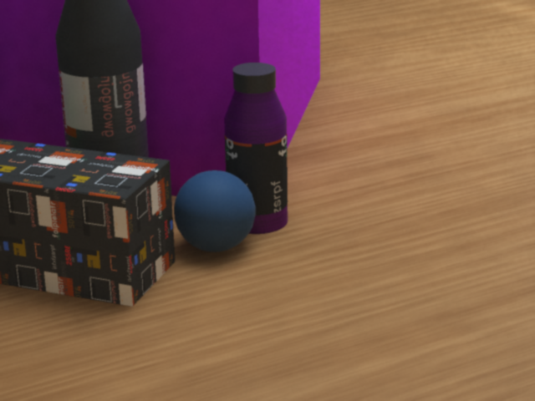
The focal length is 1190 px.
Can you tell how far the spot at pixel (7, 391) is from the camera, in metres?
0.677

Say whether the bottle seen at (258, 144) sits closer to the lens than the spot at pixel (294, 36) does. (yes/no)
yes

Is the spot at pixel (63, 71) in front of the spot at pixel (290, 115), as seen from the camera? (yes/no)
yes

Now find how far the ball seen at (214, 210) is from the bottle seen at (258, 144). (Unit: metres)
0.063

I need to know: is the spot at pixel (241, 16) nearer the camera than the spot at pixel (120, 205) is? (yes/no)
no

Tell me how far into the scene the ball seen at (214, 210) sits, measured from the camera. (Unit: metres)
0.800

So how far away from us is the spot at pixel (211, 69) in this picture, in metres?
0.875

